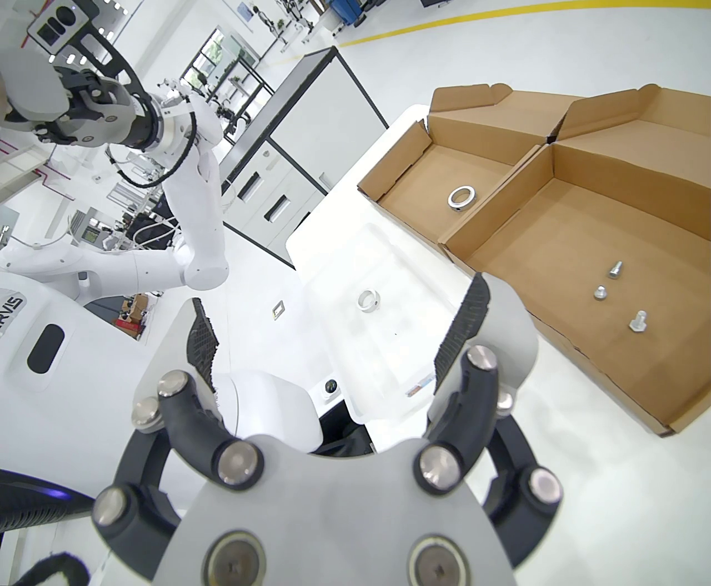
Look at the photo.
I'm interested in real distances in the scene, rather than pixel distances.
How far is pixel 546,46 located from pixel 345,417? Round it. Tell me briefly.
Close to 228 centimeters.
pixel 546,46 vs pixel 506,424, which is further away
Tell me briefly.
Pixel 546,46, by depth.
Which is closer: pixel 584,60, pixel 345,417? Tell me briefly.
I'd say pixel 345,417.
